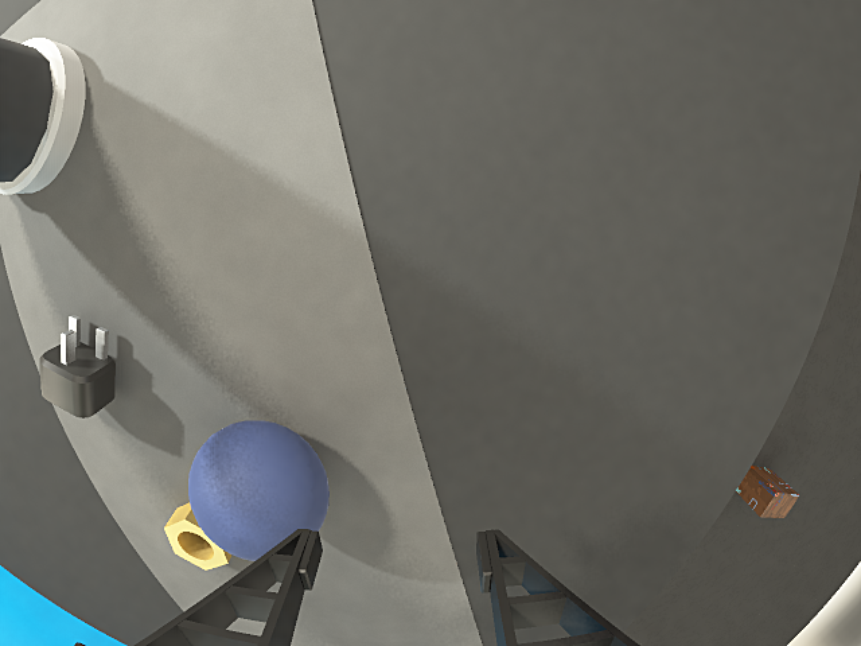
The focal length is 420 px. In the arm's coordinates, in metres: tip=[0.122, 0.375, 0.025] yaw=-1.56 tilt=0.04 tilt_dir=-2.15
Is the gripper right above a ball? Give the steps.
Ball: at (256, 487)
Where the gripper would land: (403, 386)
Gap right in the picture ≈ -0.057 m
Gap up in the picture ≈ -0.017 m
Picture right, in the arm's axes = (cos(yaw), sin(yaw)) = (cos(-1.56), sin(-1.56)) = (0.011, -1.000)
Picture up, in the arm's axes = (-sin(yaw), cos(yaw)) = (1.000, 0.011)
Move = gap right × picture right + gap up × picture up = -0.057 × (0.011, -1.000) + (-0.017) × (1.000, 0.011) = (-0.018, 0.057) m
Goal = tip + move = (0.122, 0.375) + (-0.018, 0.057) = (0.104, 0.432) m
Length of the move = √((-0.018)² + 0.057²) = 0.060 m
Lined up (within 0.02 m)? 0.060 ≥ 0.02, so no
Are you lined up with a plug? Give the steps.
Plug: at (78, 373)
Where the gripper would land: (403, 386)
Gap right in the picture ≈ -0.164 m
Gap up in the picture ≈ 0.019 m
Picture right, in the arm's axes = (cos(yaw), sin(yaw)) = (cos(-1.56), sin(-1.56)) = (0.011, -1.000)
Picture up, in the arm's axes = (-sin(yaw), cos(yaw)) = (1.000, 0.011)
Move = gap right × picture right + gap up × picture up = -0.164 × (0.011, -1.000) + 0.019 × (1.000, 0.011) = (0.017, 0.164) m
Goal = tip + move = (0.122, 0.375) + (0.017, 0.164) = (0.139, 0.539) m
Length of the move = √(0.017² + 0.164²) = 0.165 m
Lined up (within 0.02 m)? 0.165 ≥ 0.02, so no
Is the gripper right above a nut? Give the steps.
Nut: at (193, 543)
Where the gripper would land: (403, 386)
Gap right in the picture ≈ -0.140 m
Gap up in the picture ≈ -0.105 m
Picture right, in the arm's axes = (cos(yaw), sin(yaw)) = (cos(-1.56), sin(-1.56)) = (0.011, -1.000)
Picture up, in the arm's axes = (-sin(yaw), cos(yaw)) = (1.000, 0.011)
Move = gap right × picture right + gap up × picture up = -0.140 × (0.011, -1.000) + (-0.105) × (1.000, 0.011) = (-0.107, 0.139) m
Goal = tip + move = (0.122, 0.375) + (-0.107, 0.139) = (0.015, 0.514) m
Length of the move = √((-0.107)² + 0.139²) = 0.175 m
Lined up (within 0.02 m)? 0.175 ≥ 0.02, so no
